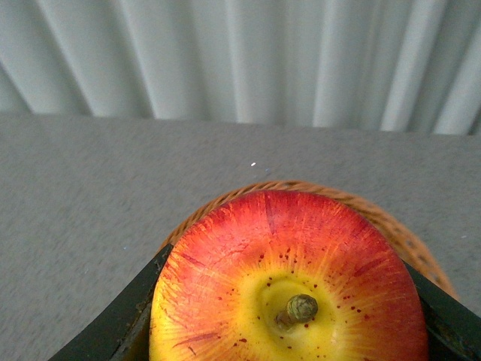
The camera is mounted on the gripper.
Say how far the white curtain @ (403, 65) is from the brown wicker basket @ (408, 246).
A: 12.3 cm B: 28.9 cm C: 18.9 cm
B

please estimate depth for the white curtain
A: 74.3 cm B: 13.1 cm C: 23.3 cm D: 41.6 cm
D

